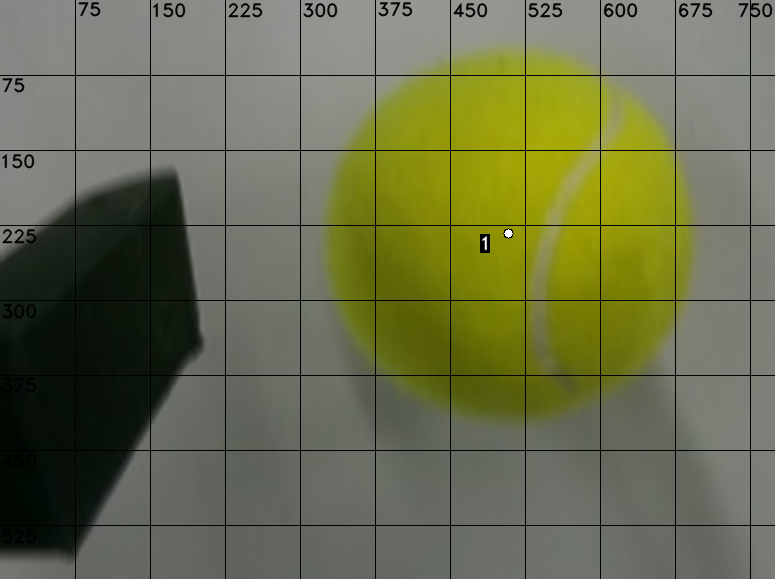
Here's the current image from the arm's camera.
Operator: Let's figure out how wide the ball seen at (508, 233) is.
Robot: Approx. 6.0cm.
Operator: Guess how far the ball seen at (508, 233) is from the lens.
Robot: Approx. 10.2cm.
